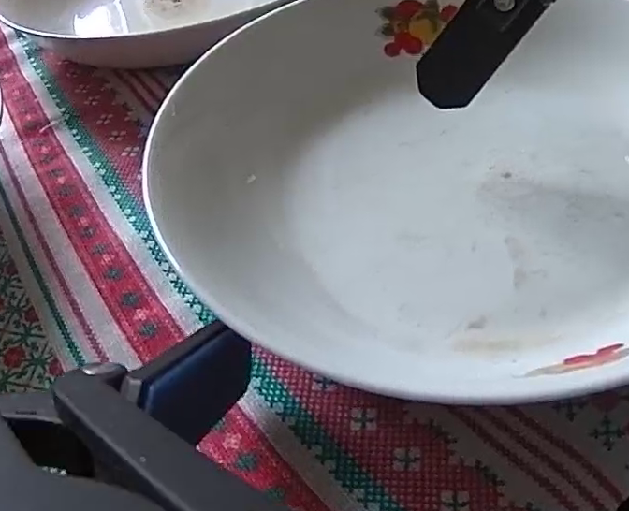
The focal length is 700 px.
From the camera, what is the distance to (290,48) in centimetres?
21.9

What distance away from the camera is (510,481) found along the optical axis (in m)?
0.139

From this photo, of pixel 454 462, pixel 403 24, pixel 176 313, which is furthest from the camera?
pixel 403 24

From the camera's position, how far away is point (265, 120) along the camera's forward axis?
0.207 meters

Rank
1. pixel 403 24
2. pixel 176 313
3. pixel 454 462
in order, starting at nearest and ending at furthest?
pixel 454 462 → pixel 176 313 → pixel 403 24

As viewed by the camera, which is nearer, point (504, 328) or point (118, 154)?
point (504, 328)

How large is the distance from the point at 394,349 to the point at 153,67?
0.174 meters

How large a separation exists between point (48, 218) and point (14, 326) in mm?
44

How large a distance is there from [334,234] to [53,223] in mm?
96

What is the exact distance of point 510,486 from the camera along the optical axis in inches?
5.46

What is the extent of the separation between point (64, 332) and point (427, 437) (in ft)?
0.336

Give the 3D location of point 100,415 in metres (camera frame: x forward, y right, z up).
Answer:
(0.093, -0.030, -0.022)

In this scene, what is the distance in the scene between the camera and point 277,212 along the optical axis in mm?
192

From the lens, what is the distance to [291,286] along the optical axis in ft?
0.559

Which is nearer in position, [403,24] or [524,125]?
[524,125]

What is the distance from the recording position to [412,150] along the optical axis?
0.206 m

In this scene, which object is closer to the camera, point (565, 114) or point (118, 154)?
point (565, 114)

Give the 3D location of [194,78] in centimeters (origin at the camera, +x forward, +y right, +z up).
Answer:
(19.6, -3.6, 5.0)

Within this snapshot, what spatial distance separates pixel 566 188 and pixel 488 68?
43mm

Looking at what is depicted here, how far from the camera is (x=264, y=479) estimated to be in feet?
0.493

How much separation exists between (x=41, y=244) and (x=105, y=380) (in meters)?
0.121

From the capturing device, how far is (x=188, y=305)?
189 mm

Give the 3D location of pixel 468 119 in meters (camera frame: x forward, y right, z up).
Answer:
(0.209, 0.047, 0.042)
